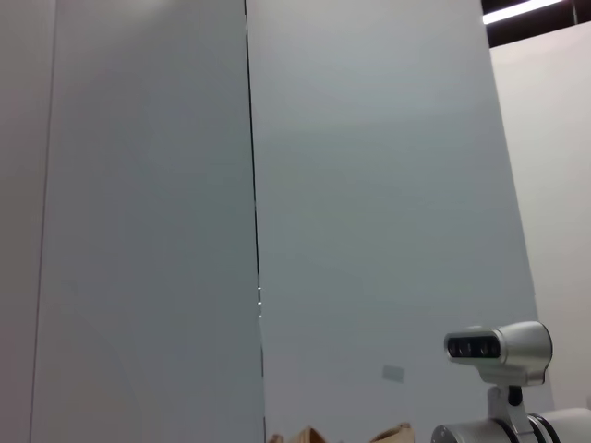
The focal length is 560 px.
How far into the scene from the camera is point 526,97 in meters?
2.849

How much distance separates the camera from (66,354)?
590mm

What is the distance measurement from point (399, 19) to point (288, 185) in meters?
0.343

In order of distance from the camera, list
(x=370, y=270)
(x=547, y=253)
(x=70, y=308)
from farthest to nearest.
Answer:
(x=547, y=253) → (x=370, y=270) → (x=70, y=308)

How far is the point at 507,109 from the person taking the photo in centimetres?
287.3

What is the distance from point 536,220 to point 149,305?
2.201m

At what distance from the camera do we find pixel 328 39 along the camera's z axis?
1011 mm

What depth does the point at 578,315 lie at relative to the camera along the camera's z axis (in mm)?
2285

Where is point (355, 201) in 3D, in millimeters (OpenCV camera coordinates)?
(110, -37, 926)

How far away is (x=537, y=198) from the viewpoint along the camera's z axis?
2.544 m

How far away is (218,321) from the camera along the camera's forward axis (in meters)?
0.831

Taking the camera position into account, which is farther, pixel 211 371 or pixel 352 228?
pixel 352 228

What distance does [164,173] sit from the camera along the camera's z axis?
0.796 metres

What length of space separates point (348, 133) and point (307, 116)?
0.272 ft

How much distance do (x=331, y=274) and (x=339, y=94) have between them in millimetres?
316

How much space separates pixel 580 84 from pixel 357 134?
2.235 meters

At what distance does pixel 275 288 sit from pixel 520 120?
2.287 metres

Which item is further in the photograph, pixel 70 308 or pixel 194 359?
pixel 194 359

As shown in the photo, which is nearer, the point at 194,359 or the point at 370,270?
the point at 194,359

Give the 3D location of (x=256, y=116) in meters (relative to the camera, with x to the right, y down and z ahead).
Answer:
(-0.060, -0.195, 1.022)

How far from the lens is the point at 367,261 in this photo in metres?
0.897

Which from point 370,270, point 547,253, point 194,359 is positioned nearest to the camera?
point 194,359

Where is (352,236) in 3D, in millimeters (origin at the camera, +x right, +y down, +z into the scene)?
(102, 21, 914)
